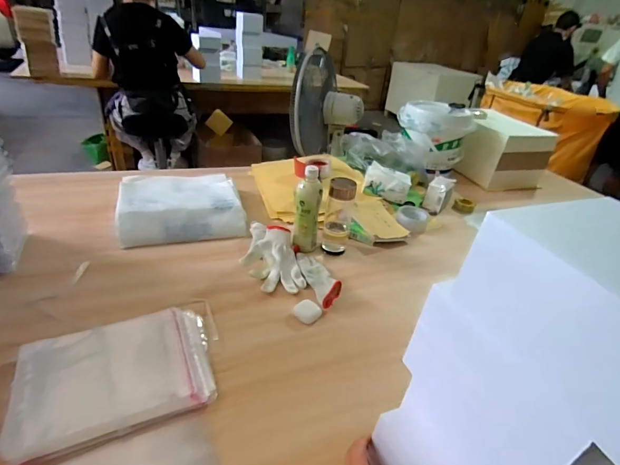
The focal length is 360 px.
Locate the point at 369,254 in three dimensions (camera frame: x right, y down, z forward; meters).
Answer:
(0.153, 0.056, 0.939)

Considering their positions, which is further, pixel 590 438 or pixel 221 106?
pixel 221 106

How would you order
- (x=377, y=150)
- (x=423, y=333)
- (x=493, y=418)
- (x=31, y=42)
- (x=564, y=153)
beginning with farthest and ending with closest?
(x=564, y=153)
(x=31, y=42)
(x=377, y=150)
(x=423, y=333)
(x=493, y=418)

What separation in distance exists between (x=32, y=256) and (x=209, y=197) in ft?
1.321

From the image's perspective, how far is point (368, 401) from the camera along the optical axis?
0.603 metres

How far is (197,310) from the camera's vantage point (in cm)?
69.6

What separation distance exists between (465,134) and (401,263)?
716 millimetres

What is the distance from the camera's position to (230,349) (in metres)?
0.631

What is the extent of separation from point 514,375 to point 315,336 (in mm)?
453

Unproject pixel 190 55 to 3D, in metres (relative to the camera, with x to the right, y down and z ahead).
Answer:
(-0.655, -0.968, 1.987)

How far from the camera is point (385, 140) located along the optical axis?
1.344m

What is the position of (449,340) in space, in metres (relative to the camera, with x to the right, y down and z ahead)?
(0.123, 0.095, 0.319)

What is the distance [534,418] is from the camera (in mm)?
254

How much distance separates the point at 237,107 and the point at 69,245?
6.981ft

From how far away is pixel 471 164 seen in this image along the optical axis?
1.386m

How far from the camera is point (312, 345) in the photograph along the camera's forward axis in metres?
0.675

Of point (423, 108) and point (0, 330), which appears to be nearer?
point (0, 330)

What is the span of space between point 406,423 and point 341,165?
0.996m

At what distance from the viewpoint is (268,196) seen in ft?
3.752

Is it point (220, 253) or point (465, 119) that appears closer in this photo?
point (220, 253)

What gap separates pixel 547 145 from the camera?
1.391m

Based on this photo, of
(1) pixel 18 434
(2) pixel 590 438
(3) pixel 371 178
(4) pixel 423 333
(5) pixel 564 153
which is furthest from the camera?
(5) pixel 564 153

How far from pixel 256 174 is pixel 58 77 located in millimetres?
1660
